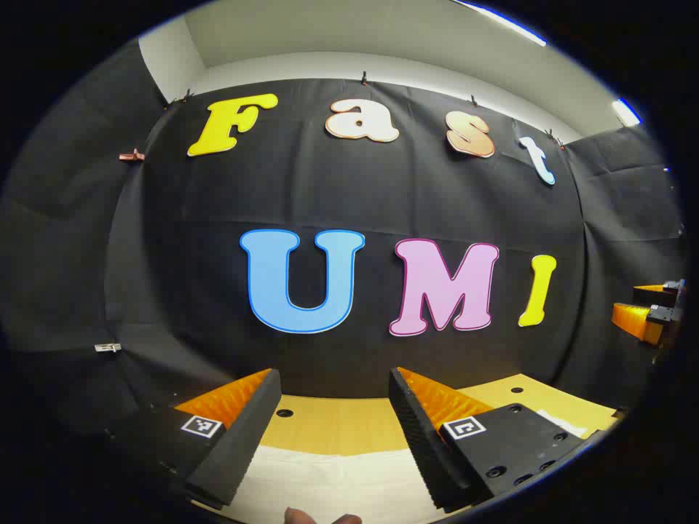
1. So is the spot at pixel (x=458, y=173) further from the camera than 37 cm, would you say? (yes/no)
yes
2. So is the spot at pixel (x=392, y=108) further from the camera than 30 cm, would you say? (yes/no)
yes
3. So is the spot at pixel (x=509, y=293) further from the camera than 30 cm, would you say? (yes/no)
yes
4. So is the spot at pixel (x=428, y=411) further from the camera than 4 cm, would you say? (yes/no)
yes
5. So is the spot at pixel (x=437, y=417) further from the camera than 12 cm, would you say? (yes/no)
no
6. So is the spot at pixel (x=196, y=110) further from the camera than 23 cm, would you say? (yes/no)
yes
